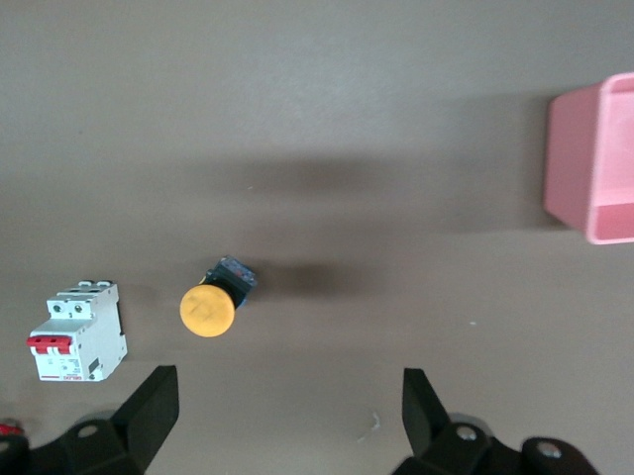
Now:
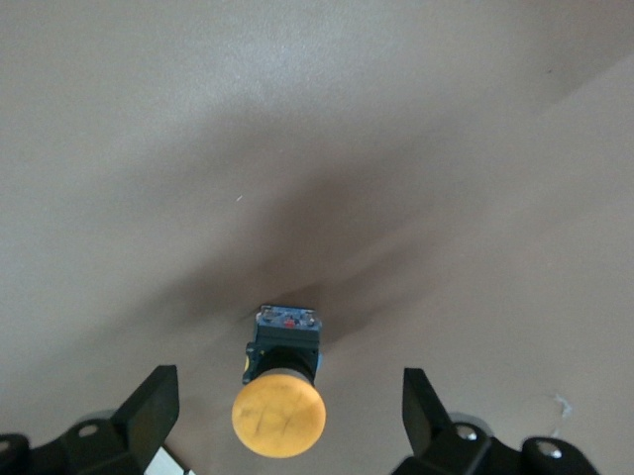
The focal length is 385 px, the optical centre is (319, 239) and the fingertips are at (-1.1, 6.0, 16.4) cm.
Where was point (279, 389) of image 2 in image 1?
[215, 295]
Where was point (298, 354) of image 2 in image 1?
[234, 290]
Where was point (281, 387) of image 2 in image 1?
[217, 295]
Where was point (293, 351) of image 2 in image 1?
[232, 287]
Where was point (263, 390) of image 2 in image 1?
[207, 291]
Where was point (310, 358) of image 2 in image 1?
[239, 296]
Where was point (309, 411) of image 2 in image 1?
[224, 314]
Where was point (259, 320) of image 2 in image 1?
[222, 261]
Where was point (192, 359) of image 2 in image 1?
[169, 265]
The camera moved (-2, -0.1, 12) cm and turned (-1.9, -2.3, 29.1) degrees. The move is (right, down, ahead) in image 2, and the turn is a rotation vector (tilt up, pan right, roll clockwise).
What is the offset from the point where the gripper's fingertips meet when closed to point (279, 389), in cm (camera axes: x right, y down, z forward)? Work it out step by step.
Same point in image 1: (215, 295)
Lens distortion: small
Corrected for the turn = (215, 295) rotated by (1.9, 2.3, -29.1) degrees = (268, 321)
Parallax in y = 321 - 389 = -68 px
Pixels from centre = 321 - 239 = 82 px
Depth = (focal length * move down - pixels from centre * move ahead) / parallax = (385 * (-0.1) - 82 * 12) / (-68) = (-38.5 - 984) / (-68) = -1022.5 / (-68) = 15.0 cm
Right of the camera = (x - centre x) * depth / focal length = (279 - 319) * 15.0 / 385 = -1.6 cm
Down from the camera = (y - centre y) * depth / focal length = (389 - 239) * 15.0 / 385 = 5.8 cm
From the fingertips = (right, down, depth) - fingertips = (-1.6, 5.8, 15.0) - (-1.1, 6.0, 16.4) = (-0.5, -0.2, -1.4) cm
If I closed now, would that point be between the fingertips? yes
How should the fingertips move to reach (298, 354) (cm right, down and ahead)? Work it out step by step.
Same point in image 1: (234, 290)
Lens distortion: small
Corrected for the turn = (234, 290) rotated by (1.9, 2.3, -29.1) degrees = (282, 308)
Parallax in y = 308 - 354 = -46 px
Pixels from centre = 308 - 239 = 69 px
Depth = (focal length * move down - pixels from centre * move ahead) / parallax = (385 * (-0.1) - 69 * 12) / (-46) = (-38.5 - 828) / (-46) = -866.5 / (-46) = 18.8 cm
Right of the camera = (x - centre x) * depth / focal length = (298 - 319) * 18.8 / 385 = -1.0 cm
Down from the camera = (y - centre y) * depth / focal length = (354 - 239) * 18.8 / 385 = 5.6 cm
From the fingertips = (right, down, depth) - fingertips = (-1.0, 5.6, 18.8) - (-1.1, 6.0, 16.4) = (0.1, -0.4, 2.4) cm
If I closed now, would that point be between the fingertips? no
